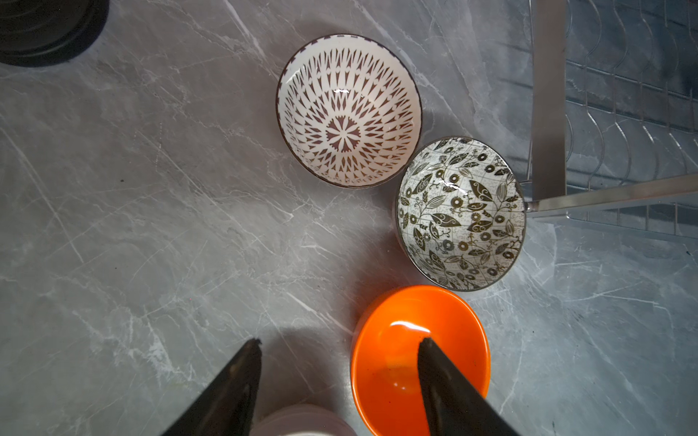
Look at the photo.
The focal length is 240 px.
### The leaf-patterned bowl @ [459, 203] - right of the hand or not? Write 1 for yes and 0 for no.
1

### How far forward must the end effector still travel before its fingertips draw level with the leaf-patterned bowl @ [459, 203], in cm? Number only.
16

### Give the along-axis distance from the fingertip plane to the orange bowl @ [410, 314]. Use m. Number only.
0.09

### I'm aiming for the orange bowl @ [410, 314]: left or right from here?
right

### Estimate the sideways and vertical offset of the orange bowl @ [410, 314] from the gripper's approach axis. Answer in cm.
6 to the right, 8 down

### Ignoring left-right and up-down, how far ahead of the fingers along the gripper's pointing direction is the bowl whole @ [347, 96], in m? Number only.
0.19

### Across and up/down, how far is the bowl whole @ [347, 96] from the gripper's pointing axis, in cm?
1 to the right, 8 up

